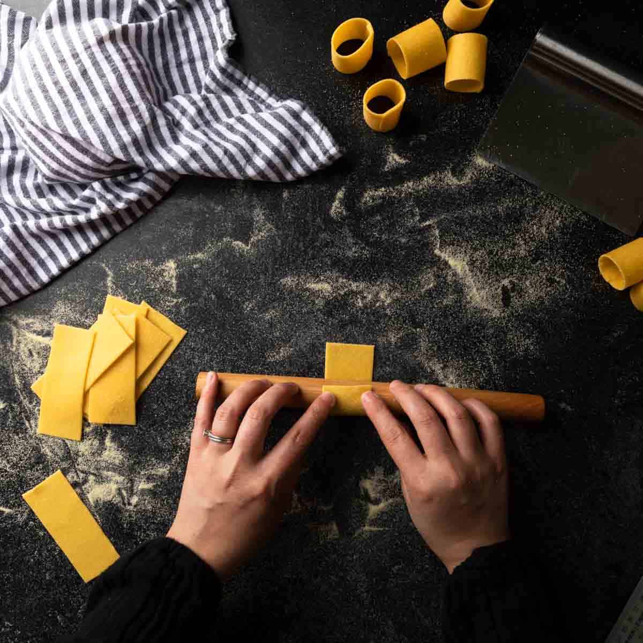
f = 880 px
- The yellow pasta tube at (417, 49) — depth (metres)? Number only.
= 0.731
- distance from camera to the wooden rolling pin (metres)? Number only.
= 0.699
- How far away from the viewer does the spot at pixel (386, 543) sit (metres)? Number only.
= 0.709
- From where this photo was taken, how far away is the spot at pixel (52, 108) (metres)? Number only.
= 0.714
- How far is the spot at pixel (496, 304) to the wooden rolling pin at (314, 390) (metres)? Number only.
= 0.169
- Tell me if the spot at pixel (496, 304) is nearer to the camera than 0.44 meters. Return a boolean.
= False
